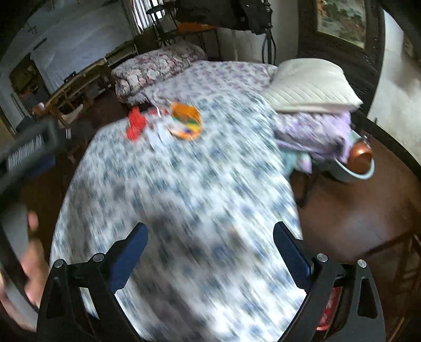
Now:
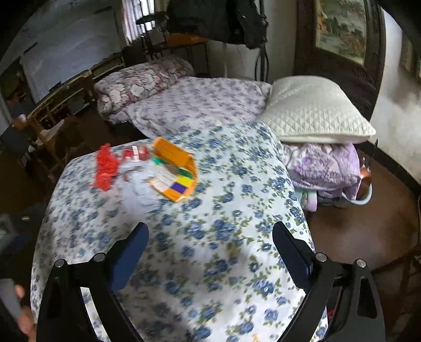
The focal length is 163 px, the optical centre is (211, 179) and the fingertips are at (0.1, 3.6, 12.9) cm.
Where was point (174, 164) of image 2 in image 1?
[185, 116]
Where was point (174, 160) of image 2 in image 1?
[186, 113]
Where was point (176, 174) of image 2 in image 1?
[187, 124]
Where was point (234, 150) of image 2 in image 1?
[229, 110]
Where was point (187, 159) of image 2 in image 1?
[194, 113]
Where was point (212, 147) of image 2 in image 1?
[214, 109]
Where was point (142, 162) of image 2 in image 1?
[163, 116]
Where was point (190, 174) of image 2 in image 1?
[196, 122]
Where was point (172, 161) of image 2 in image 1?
[184, 114]
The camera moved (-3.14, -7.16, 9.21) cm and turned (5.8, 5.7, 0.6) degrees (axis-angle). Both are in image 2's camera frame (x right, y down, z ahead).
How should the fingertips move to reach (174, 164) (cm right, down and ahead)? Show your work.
Match in image 1: (185, 116)
Lens distortion: too large to triangulate
Depth ≈ 20.5 cm
Right of the camera ≈ -4.8 cm
Down from the camera ≈ -2.0 cm
From the fingertips = (right, down, depth) - fingertips = (-4.8, -2.0, 20.5) - (0.1, 3.6, 12.9) = (-4.9, -5.6, 7.6) cm
Would the fingertips close on that exact spot? no
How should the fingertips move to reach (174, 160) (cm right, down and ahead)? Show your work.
Match in image 1: (186, 113)
Lens distortion: too large to triangulate
Depth ≈ 20.1 cm
Right of the camera ≈ -4.6 cm
Down from the camera ≈ -2.5 cm
From the fingertips = (right, down, depth) - fingertips = (-4.6, -2.5, 20.1) - (0.1, 3.6, 12.9) = (-4.7, -6.1, 7.2) cm
Would the fingertips close on that exact spot? no
